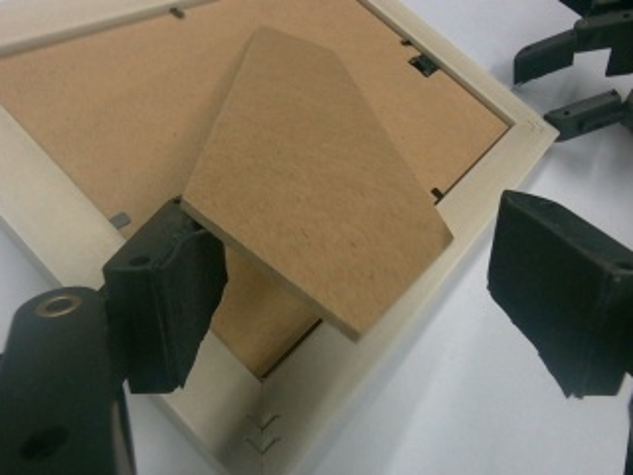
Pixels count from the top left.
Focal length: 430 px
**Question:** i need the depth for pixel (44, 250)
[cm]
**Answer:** 13 centimeters

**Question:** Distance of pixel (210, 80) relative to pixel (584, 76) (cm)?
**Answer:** 32 centimeters

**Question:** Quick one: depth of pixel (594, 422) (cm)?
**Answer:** 18 centimeters

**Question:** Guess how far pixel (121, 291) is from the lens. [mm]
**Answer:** 73 millimeters

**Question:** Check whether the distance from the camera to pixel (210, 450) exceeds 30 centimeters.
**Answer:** No

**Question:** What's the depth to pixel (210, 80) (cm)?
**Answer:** 20 centimeters

